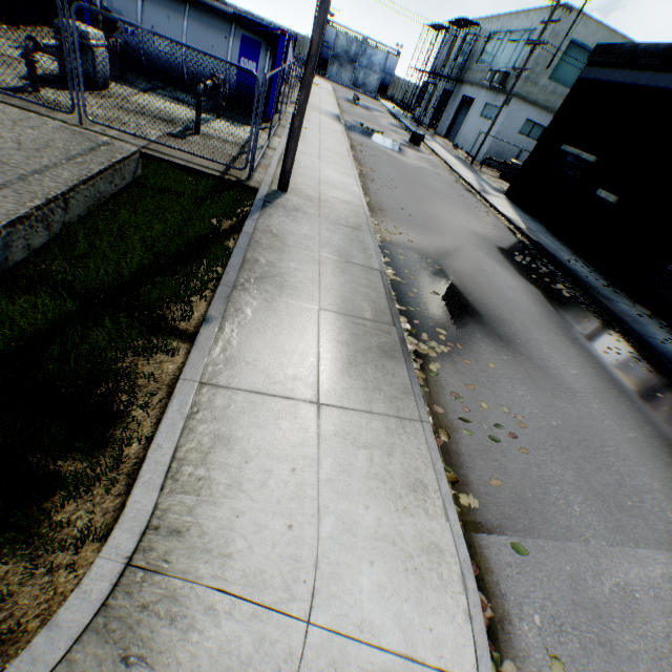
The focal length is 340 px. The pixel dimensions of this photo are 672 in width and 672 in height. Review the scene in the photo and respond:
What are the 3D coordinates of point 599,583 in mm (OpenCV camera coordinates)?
(2796, 2629, 3572)

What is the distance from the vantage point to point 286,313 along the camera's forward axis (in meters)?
4.95

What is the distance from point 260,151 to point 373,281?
23.0ft

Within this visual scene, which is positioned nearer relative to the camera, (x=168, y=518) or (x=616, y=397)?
(x=168, y=518)

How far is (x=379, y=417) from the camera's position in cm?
404

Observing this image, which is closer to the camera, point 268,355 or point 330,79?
point 268,355

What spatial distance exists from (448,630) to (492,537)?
4.05 ft

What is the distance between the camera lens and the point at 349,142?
58.1 feet

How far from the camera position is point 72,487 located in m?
2.70

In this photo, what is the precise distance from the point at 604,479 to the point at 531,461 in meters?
1.21

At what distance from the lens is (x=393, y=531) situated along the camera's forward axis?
307 cm

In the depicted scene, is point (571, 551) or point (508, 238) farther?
point (508, 238)

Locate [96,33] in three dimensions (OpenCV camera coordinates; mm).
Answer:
(-6633, -8375, 9289)

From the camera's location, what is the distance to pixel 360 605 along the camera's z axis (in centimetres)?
258

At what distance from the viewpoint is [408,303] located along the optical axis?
22.3ft

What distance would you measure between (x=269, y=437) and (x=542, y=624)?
10.0 feet

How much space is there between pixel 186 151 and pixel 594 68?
660 inches

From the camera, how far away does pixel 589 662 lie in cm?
298

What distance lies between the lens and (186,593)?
2.30m

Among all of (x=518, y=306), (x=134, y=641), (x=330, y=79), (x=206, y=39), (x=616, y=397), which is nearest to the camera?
(x=134, y=641)

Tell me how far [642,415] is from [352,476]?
653 cm

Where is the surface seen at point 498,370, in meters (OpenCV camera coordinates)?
(2.91, 0.61, 6.03)

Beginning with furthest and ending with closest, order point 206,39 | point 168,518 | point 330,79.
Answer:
point 330,79 → point 206,39 → point 168,518
